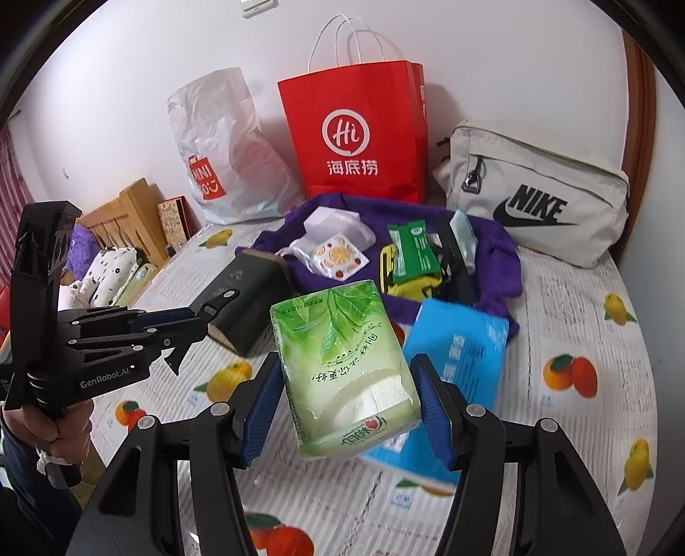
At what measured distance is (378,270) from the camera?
359 millimetres

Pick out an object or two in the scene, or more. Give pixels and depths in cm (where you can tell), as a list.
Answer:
- fruit-printed tablecloth (578, 428)
- blue rectangular tissue pack (460, 351): 19.6 cm
- purple cloth (492, 244): 31.8 cm

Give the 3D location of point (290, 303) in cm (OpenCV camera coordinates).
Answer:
(-2.8, 0.6, 12.7)

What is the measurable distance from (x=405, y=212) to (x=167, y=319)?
1.239ft

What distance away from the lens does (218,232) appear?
53.0 centimetres

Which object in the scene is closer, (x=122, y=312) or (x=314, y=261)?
(x=122, y=312)

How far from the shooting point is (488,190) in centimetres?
34.3

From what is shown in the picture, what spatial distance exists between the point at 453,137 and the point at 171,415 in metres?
0.582

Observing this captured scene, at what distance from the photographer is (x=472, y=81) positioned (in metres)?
0.333

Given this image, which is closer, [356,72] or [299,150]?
[356,72]

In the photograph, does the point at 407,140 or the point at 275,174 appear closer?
the point at 407,140

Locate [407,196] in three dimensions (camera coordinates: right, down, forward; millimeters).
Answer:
(103, -163, 428)

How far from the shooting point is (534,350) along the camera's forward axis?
237 mm

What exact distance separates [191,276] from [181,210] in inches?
20.53

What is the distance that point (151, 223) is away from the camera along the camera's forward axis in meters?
0.784

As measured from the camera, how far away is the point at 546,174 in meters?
0.282

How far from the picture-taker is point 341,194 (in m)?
0.465

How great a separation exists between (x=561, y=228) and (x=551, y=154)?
0.386 feet
